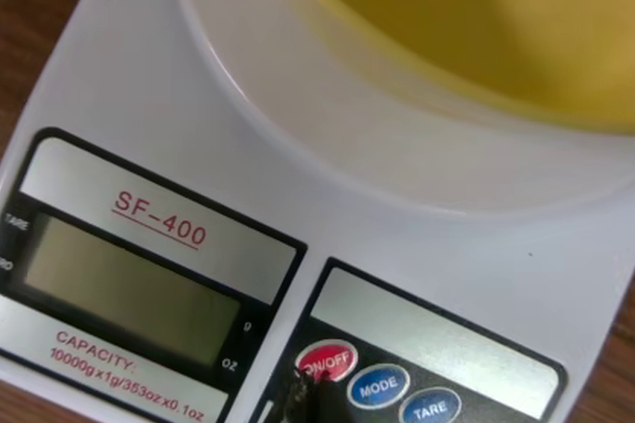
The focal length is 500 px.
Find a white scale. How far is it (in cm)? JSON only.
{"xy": [389, 245], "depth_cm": 12.0}
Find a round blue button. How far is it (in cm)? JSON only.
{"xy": [378, 384], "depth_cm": 12.3}
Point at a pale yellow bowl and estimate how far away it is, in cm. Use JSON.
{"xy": [612, 44], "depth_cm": 10.5}
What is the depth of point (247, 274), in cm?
11.9
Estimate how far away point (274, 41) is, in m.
0.10
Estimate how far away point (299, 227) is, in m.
0.12
